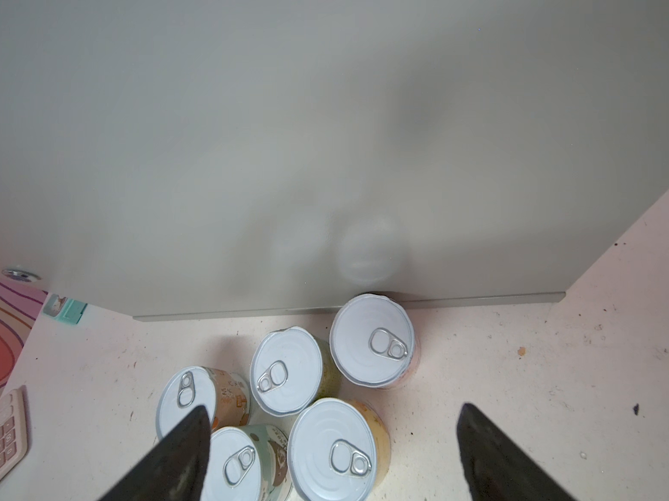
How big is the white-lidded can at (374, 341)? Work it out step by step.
Physical size ≈ 7.4 cm
Edges: (331, 354), (413, 330)
Apparent size = √((413 - 331)² + (354 - 330)²) = 85 px
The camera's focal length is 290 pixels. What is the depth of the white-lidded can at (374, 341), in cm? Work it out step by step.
Depth = focal length · physical size / apparent size = 290 · 7.4 / 85 = 25.2 cm
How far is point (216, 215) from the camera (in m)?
0.172
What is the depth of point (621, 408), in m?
0.222
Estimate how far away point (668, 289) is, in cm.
24.0
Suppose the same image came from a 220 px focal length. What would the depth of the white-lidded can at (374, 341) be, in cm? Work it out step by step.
Depth = focal length · physical size / apparent size = 220 · 7.4 / 85 = 19.2 cm
